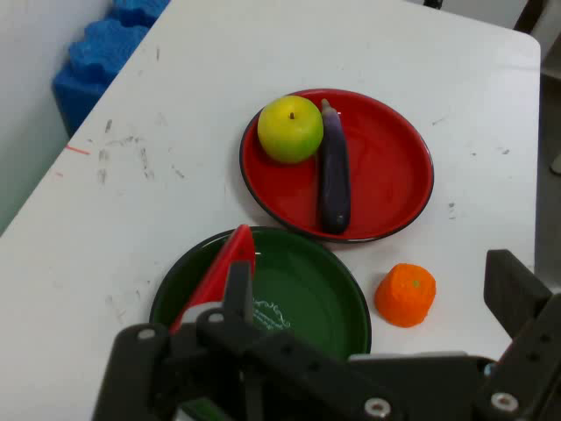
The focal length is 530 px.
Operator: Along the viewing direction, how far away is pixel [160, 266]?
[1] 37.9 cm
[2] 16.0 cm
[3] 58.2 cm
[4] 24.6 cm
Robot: 3
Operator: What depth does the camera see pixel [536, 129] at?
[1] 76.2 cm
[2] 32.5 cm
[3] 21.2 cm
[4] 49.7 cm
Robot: 1
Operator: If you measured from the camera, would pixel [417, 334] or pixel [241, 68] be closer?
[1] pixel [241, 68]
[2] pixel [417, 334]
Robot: 2
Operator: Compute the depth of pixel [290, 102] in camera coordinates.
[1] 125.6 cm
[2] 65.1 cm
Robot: 2
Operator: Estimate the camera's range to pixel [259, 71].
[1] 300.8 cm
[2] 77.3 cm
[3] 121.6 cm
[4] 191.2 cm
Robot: 2
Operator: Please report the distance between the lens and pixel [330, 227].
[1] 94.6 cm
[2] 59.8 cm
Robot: 2
